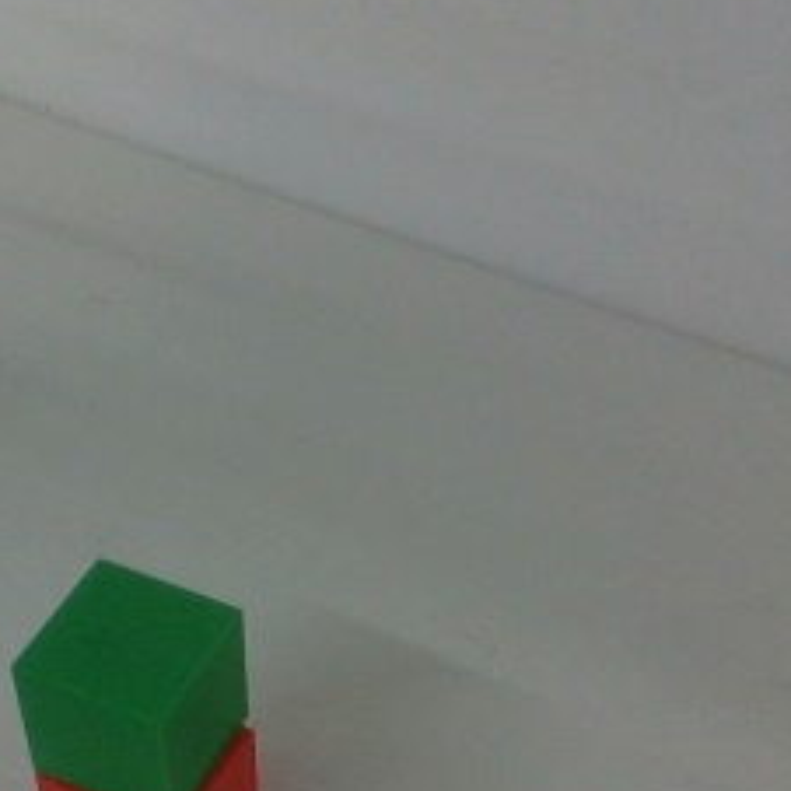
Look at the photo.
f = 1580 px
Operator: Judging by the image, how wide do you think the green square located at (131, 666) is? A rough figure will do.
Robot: about 3 in
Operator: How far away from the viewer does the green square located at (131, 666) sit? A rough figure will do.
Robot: about 18 in
